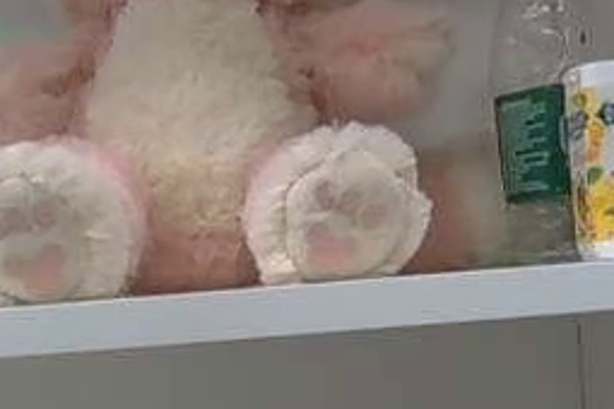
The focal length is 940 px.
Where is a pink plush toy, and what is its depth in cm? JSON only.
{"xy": [196, 143], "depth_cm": 42.7}
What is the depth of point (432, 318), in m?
0.34
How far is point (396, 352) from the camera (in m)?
0.58
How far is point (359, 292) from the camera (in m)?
0.34
